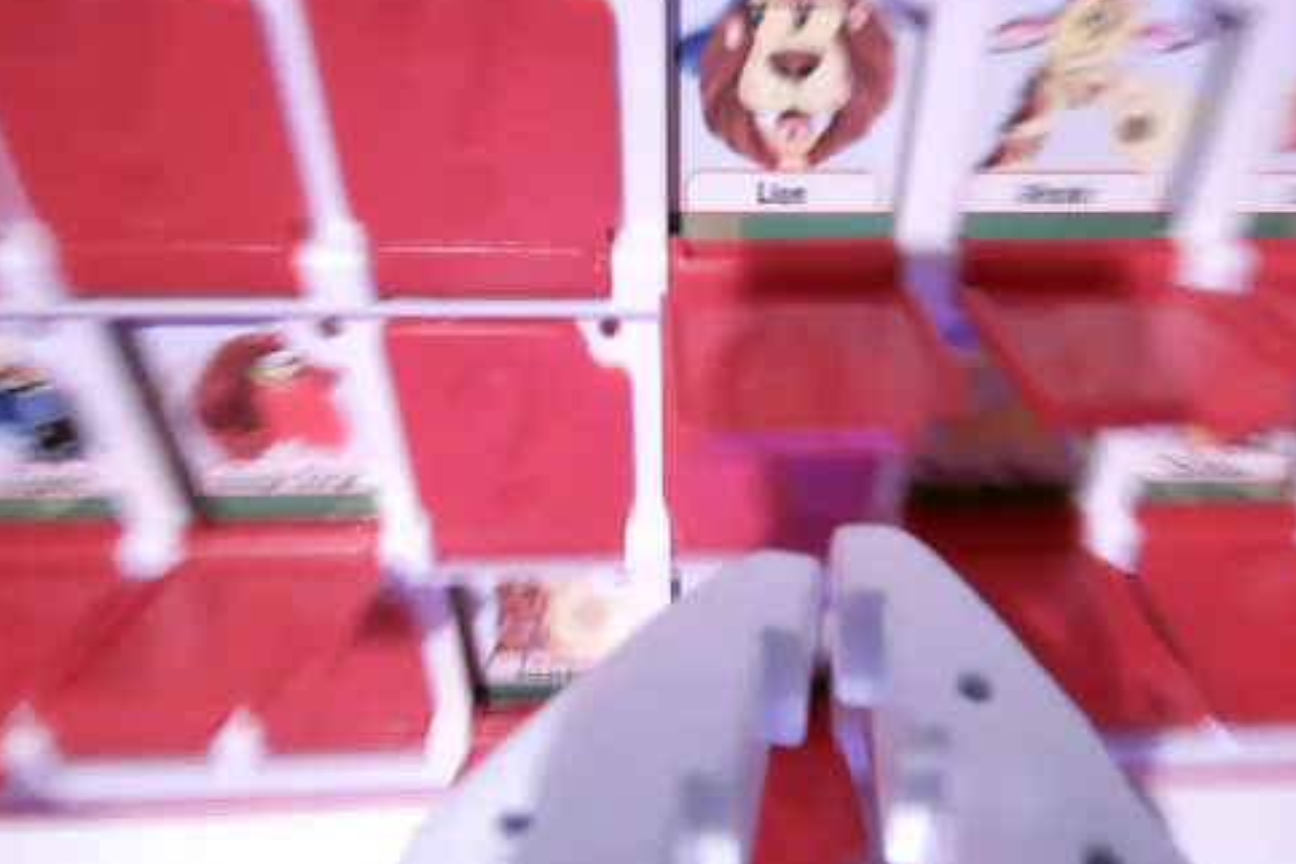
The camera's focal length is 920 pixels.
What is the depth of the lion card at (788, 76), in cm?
9.3
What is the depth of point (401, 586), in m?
0.128
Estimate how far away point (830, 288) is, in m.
0.102
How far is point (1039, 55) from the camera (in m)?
0.093
